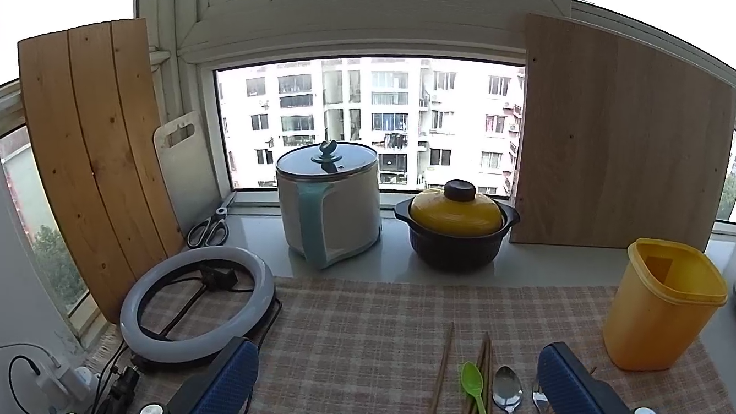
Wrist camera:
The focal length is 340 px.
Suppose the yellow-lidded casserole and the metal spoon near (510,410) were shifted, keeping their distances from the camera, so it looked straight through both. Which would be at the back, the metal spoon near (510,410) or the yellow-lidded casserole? the yellow-lidded casserole
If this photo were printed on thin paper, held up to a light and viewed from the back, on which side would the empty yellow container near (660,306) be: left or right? left
